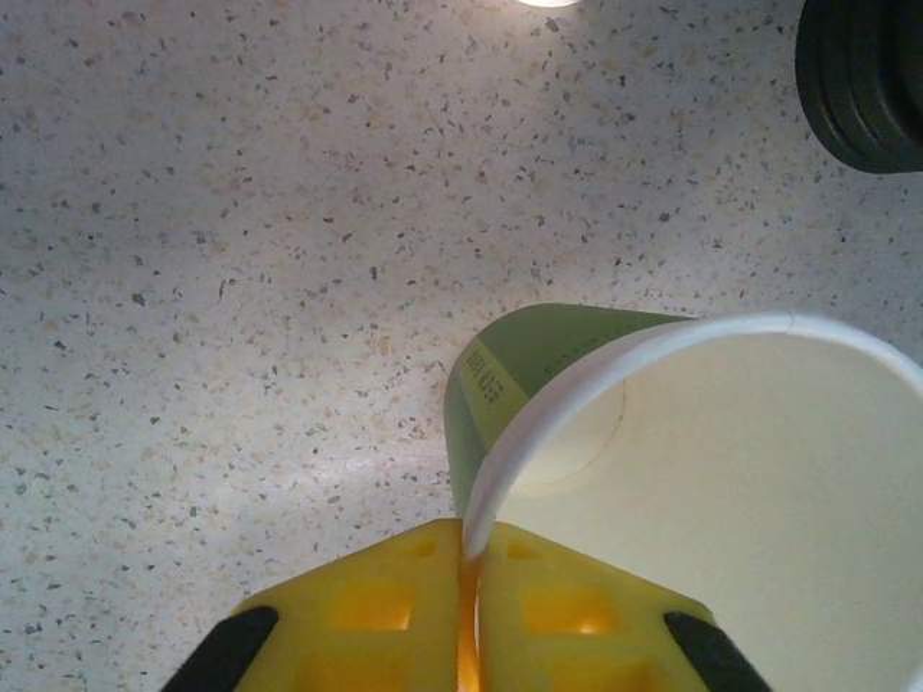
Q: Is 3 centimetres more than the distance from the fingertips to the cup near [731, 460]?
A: nope
